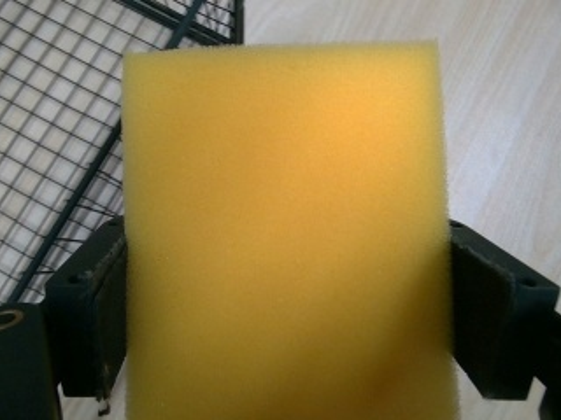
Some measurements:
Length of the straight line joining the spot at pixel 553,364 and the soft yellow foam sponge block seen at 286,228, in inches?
Estimated: 1.9 inches.
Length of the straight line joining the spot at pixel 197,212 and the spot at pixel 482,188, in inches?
Estimated: 7.4 inches.
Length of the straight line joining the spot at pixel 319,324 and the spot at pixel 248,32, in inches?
Estimated: 7.4 inches.
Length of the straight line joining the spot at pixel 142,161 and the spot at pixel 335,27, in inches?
Estimated: 7.2 inches.
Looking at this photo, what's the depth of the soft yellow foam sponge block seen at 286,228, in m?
It's roughly 0.072 meters from the lens.
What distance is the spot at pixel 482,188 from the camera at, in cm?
The camera is 21.3 centimeters from the spot at pixel 482,188.
